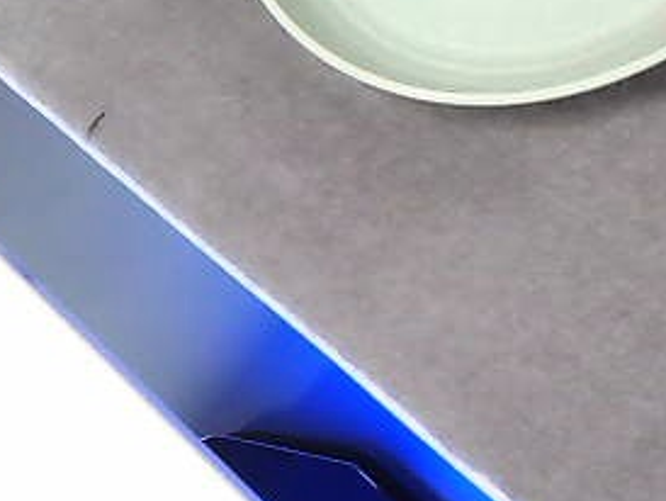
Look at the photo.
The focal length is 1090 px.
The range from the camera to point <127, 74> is 0.404 metres.
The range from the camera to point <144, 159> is 0.391 metres.
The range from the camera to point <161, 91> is 0.398 metres.
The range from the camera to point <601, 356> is 0.326 metres.
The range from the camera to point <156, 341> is 1.226 metres.
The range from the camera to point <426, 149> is 0.363 metres.
